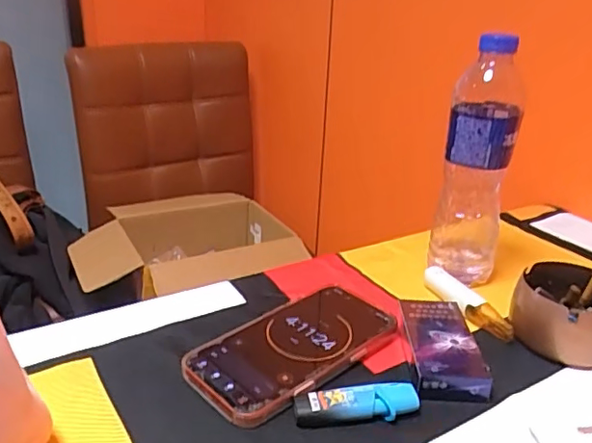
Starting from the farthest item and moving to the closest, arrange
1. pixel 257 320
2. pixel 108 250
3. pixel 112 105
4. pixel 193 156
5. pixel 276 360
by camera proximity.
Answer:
1. pixel 193 156
2. pixel 112 105
3. pixel 108 250
4. pixel 257 320
5. pixel 276 360

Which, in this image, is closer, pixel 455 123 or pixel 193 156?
pixel 455 123

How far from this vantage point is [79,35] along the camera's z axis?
1.484 m

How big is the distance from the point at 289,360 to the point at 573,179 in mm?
452

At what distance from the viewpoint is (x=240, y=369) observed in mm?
399

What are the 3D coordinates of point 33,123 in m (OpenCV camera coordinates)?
(-0.600, -0.224, 1.282)

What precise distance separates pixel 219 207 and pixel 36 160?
48.6 cm

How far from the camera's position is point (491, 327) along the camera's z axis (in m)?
0.473

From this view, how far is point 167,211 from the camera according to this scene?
1.121 metres

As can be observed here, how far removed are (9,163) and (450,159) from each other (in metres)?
1.064

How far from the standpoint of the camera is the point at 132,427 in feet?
1.177

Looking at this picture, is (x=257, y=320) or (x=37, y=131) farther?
(x=37, y=131)

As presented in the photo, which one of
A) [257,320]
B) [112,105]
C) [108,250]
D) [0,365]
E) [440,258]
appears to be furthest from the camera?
[112,105]

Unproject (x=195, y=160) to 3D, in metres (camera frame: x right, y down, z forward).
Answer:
(-0.235, -0.143, 1.311)

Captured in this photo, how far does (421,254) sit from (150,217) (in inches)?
26.42

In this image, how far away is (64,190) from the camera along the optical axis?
1298 mm

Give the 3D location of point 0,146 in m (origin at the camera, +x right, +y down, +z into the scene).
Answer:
(-0.648, -0.164, 1.230)

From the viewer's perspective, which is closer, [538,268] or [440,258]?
[538,268]

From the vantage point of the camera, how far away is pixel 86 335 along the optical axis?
1.552 feet

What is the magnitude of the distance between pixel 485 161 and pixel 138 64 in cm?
90.5

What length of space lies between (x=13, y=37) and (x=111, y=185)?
1.812 ft

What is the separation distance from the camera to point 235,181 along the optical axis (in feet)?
4.469

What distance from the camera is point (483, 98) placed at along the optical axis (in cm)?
50.1
